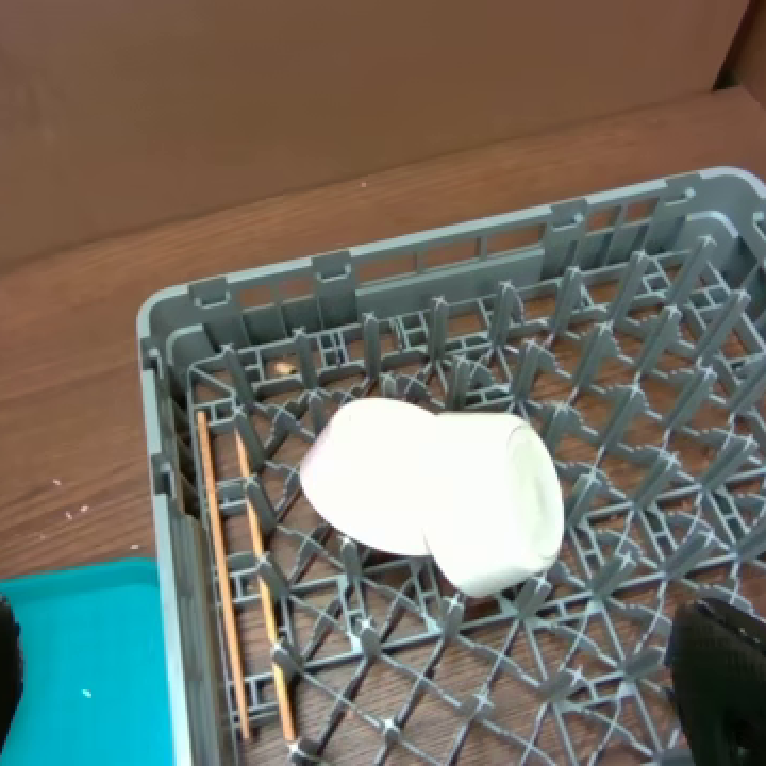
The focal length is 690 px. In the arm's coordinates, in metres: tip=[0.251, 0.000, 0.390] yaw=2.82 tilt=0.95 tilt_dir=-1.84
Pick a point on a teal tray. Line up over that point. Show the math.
Teal tray: pixel (92, 720)
Spot straight below the gripper: (388, 744)
Error right in the picture ≈ -0.197 m
Error up in the picture ≈ 0.013 m
Picture right, in the arm's axes = (cos(yaw), sin(yaw)) = (cos(2.82), sin(2.82)) = (-0.949, 0.316)
Picture up, in the arm's axes = (-sin(yaw), cos(yaw)) = (-0.316, -0.949)
Move = error right × picture right + error up × picture up = -0.197 × (-0.949, 0.316) + 0.013 × (-0.316, -0.949) = (0.183, -0.075) m
New position = tip + move = (0.251, 0.000) + (0.183, -0.075) = (0.434, -0.075) m
Distance to move = √(0.183² + (-0.075)²) = 0.198 m
Already lined up (within 0.02 m)? 0.198 ≥ 0.02, so no
